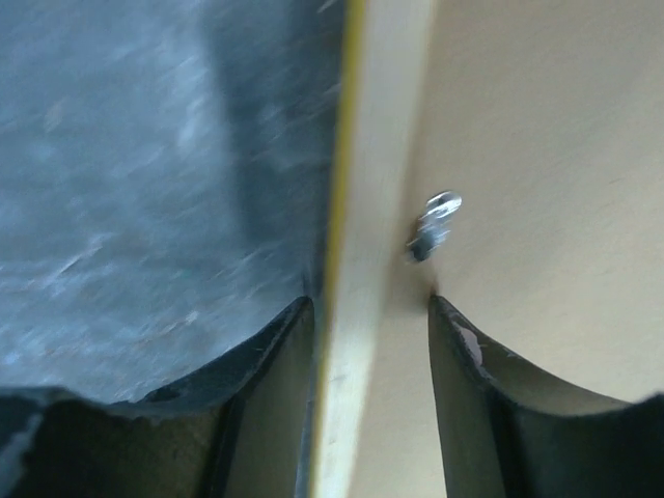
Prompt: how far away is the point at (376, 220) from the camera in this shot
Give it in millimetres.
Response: 136 millimetres

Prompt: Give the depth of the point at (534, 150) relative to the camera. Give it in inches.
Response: 4.9 inches

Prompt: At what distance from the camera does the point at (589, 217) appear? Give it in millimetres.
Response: 139 millimetres

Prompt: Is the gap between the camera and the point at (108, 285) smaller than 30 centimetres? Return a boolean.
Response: true

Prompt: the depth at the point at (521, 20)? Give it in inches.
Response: 4.2 inches

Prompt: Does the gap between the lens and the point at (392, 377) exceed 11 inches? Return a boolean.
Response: false

